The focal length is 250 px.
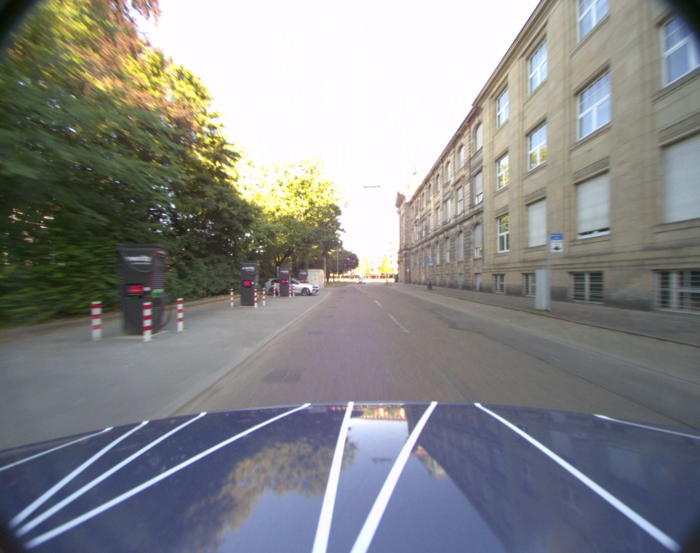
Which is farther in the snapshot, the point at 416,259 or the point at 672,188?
the point at 416,259

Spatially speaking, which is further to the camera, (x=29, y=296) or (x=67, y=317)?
(x=67, y=317)

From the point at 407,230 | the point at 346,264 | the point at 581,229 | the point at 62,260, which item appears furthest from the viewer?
the point at 346,264

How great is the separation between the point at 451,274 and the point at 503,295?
982 cm

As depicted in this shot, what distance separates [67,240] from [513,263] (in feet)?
67.9

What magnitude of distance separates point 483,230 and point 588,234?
8.98 m

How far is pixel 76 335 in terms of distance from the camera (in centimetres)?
684

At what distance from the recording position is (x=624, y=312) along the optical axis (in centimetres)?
920

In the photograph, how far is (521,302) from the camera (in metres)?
14.0

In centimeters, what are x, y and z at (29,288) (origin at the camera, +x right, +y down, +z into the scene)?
(-895, 25, 682)

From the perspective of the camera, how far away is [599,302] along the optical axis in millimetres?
12049

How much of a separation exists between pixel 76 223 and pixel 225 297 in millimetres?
10350

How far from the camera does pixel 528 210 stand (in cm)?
1487

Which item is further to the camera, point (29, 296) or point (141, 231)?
point (141, 231)

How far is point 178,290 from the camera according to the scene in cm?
1251

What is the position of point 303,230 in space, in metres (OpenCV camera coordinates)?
(-5.63, -5.80, 29.04)

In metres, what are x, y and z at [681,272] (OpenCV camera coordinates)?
(10.16, -0.22, 7.56)

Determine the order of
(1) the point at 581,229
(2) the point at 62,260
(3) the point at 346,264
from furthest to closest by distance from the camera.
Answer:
(3) the point at 346,264
(1) the point at 581,229
(2) the point at 62,260

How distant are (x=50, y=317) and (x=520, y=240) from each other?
21.1 metres

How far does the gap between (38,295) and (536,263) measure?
811 inches

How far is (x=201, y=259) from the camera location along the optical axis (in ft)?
54.4

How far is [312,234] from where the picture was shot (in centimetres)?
2476

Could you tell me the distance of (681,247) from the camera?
25.4 feet
